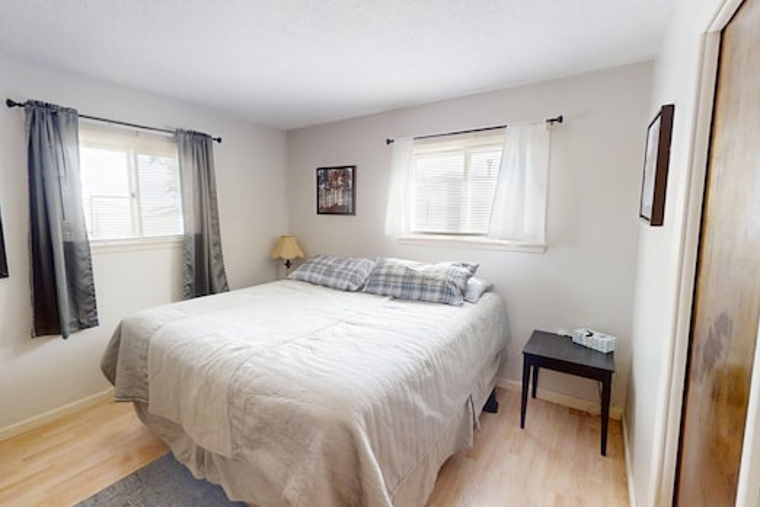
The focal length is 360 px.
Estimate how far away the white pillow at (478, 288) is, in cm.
254.0
